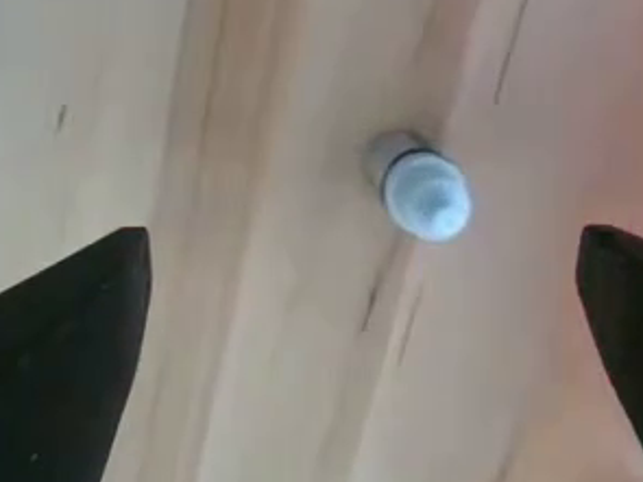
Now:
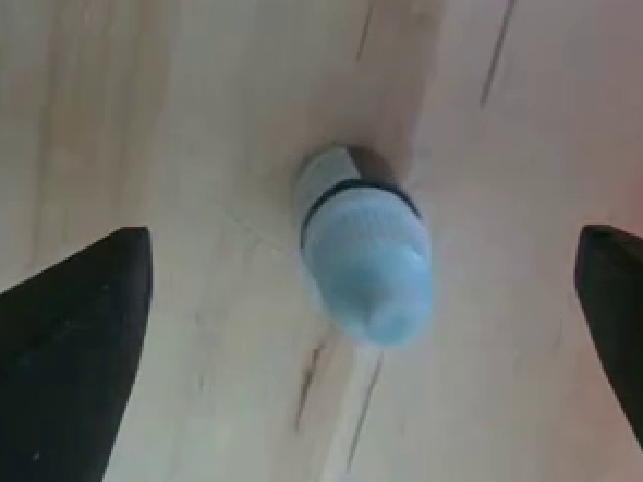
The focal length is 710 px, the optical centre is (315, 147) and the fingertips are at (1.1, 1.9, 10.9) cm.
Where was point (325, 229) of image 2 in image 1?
[400, 175]
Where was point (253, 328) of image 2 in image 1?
[337, 255]
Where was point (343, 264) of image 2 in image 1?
[413, 193]
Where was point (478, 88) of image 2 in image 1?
[490, 98]
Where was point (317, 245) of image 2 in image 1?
[394, 186]
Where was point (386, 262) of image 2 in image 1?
[442, 191]
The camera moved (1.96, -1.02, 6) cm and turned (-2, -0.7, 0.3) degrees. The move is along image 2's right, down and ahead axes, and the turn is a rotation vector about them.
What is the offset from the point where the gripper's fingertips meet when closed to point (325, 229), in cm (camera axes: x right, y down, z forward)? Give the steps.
Same point in image 1: (400, 175)
Lens distortion: small
Corrected for the turn = (400, 175) rotated by (2, 0.7, -0.3) degrees = (409, 150)
Disparity in x = 409 − 325 = 84 px
Pixels from centre = 409 − 315 = 94 px
Depth = (focal length × move right − pixels from centre × move ahead) ÷ disparity = (710 × 1.96 − 94 × 6) ÷ 84 = (1391.6 − 564) ÷ 84 = 827.6 ÷ 84 = 9.9 cm
Right of the camera = (x − centre x) × depth ÷ focal length = (325 − 315) × 9.9 ÷ 710 = 0.1 cm
Down from the camera = (y − centre y) × depth ÷ focal length = (229 − 147) × 9.9 ÷ 710 = 1.1 cm
Offset = (right, down, depth) − fingertips = (0.1, 1.1, 9.9) − (1.1, 1.9, 10.9) = (-1.0, -0.8, -1.0) cm
Between the fingers? maybe
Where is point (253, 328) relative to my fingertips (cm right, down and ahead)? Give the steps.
Same point in image 1: (337, 255)
Lens distortion: small
Corrected for the turn = (337, 255) rotated by (2, 0.7, -0.3) degrees = (346, 230)
Disparity in y = 230 − 328 = -98 px
Pixels from centre = 230 − 147 = 83 px
Depth = (focal length × move down − pixels from centre × move ahead) ÷ disparity = (710 × (-1.02) − 83 × 6) ÷ (-98) = (-724.2 − 498) ÷ (-98) = -1222.2 ÷ (-98) = 12.5 cm
Right of the camera = (x − centre x) × depth ÷ focal length = (253 − 315) × 12.5 ÷ 710 = -1.1 cm
Down from the camera = (y − centre y) × depth ÷ focal length = (328 − 147) × 12.5 ÷ 710 = 3.2 cm
Offset = (right, down, depth) − fingertips = (-1.1, 3.2, 12.5) − (1.1, 1.9, 10.9) = (-2.2, 1.3, 1.6) cm
Between the fingers? maybe
